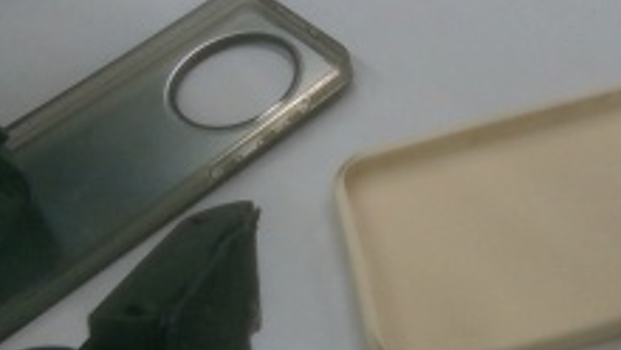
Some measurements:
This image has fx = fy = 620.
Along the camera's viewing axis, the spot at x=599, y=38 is 23.5 centimeters out.
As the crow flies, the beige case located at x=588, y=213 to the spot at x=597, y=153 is 2.5 centimeters.
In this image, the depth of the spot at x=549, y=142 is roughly 20.7 centimeters.
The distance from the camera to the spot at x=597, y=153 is 20.0 centimeters.
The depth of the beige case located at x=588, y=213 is 18.7 centimeters.
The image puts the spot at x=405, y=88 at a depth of 23.8 centimeters.
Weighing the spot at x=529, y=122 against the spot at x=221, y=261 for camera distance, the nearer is the spot at x=221, y=261.
